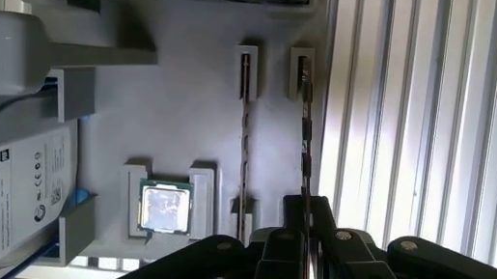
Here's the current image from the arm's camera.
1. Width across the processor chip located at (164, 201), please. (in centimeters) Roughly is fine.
4 cm
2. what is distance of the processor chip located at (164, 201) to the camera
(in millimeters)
263 mm
